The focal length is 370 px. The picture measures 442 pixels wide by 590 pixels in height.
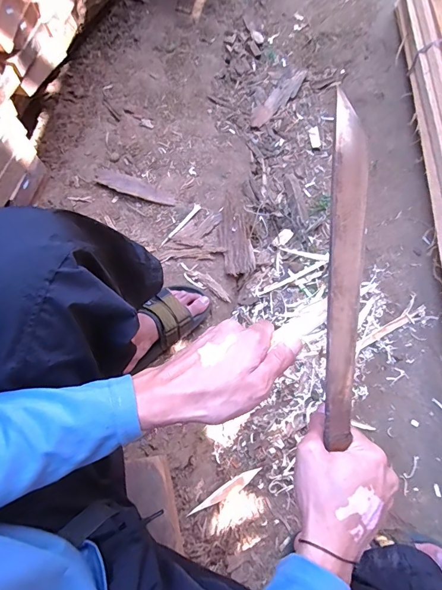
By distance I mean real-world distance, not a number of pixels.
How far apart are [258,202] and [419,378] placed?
1.772 ft

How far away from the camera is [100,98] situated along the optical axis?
97.0cm

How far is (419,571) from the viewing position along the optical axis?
512 millimetres

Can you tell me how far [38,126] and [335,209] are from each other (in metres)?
0.87

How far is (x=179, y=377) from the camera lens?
309 millimetres

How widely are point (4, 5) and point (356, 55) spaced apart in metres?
0.95

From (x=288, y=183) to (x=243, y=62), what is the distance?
462 millimetres

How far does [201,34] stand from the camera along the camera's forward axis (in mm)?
1142

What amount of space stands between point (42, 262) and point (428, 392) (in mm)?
733

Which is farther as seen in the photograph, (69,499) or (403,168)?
(403,168)

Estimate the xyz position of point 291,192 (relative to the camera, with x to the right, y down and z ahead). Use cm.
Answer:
(18.3, -26.5, 96.6)

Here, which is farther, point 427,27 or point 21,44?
point 427,27

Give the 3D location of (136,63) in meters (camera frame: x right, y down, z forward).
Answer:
(-0.237, -0.647, 1.041)

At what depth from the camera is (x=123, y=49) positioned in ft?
3.43

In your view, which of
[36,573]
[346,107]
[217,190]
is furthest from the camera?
[217,190]

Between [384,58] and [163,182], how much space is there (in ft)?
2.37

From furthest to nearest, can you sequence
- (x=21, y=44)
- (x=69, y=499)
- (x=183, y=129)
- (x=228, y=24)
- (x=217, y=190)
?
(x=228, y=24) → (x=183, y=129) → (x=217, y=190) → (x=21, y=44) → (x=69, y=499)

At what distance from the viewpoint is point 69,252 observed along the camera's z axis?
0.30m

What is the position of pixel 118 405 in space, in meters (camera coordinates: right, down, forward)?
(-0.081, 0.087, 0.293)

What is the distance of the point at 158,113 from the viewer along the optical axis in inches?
39.48

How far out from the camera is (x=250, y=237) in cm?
90.0

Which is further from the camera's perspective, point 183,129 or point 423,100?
point 183,129

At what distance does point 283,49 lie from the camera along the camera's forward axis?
3.907 feet
